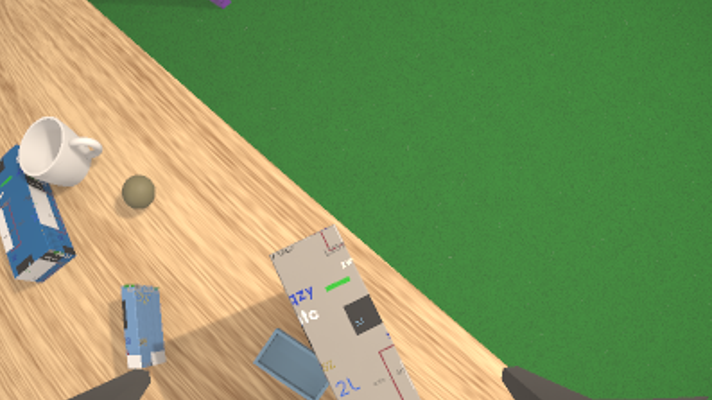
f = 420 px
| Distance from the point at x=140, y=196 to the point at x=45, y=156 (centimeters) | 17.8 cm |
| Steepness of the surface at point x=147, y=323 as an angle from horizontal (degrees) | 90 degrees |
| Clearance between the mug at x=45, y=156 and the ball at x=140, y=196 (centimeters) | 5.6 cm |
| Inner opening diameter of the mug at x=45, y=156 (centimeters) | 7.0 cm |
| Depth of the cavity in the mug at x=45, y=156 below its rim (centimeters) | 6.6 cm |
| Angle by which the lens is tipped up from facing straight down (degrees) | 14 degrees |
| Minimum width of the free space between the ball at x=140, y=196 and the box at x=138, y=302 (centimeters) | 8.9 cm |
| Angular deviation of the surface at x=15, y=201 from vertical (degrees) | 90 degrees |
